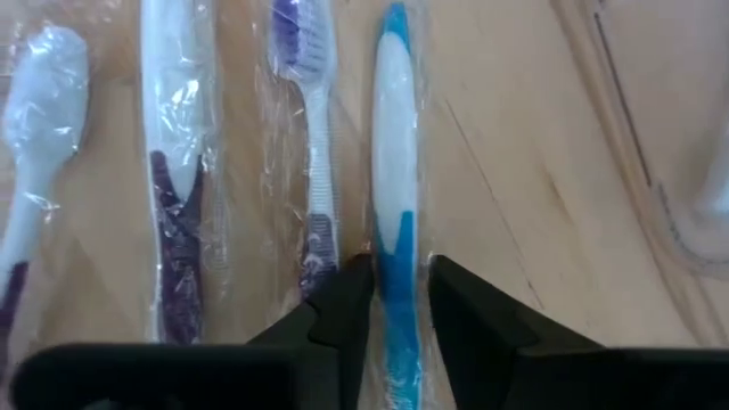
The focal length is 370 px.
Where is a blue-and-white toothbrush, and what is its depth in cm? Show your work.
Location: (395, 113)
Opposite edges: (375, 206), (417, 205)
Span in the image = sqrt((417 - 375)^2 + (206 - 205)^2) = 42 px
True span ≈ 1.1 cm
Depth = focal length * true span / span in the image = 370 * 1.1 / 42 = 9.7 cm
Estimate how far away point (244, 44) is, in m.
0.09
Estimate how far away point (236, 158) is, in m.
0.09
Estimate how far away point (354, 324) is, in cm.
7.3
